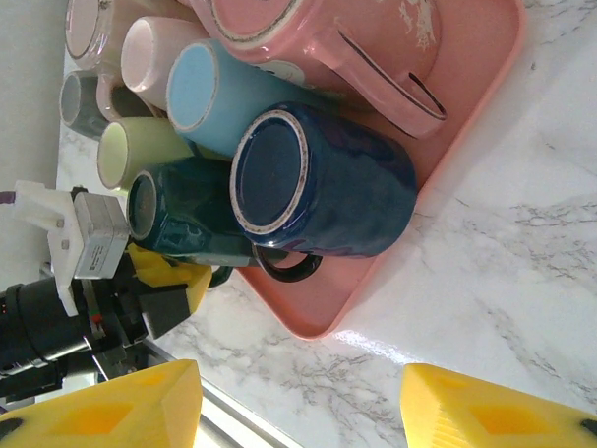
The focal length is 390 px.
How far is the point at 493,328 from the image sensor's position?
0.22 metres

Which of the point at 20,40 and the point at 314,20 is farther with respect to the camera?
the point at 20,40

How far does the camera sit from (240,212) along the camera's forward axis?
23.1 centimetres

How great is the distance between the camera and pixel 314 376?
309mm

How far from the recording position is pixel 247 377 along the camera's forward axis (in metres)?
0.36

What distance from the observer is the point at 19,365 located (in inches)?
10.22

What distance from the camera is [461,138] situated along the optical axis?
0.23 meters

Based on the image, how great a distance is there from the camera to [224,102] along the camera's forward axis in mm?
234

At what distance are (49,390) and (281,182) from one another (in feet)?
1.39

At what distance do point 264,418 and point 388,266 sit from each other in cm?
19.0

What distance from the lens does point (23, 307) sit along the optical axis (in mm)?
260

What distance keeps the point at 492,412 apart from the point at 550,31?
0.22 m

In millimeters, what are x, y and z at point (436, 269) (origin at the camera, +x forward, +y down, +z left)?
(247, 29, -88)

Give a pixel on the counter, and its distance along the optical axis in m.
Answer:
(535, 238), 0.211 m

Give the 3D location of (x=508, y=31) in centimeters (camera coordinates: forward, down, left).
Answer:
(21.8, -10.9, -11.9)

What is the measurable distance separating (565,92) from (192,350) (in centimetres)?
39.3

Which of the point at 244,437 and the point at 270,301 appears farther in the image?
the point at 244,437

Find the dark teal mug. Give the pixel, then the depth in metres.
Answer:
(181, 223), 0.237 metres

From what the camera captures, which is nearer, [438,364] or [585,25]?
[585,25]
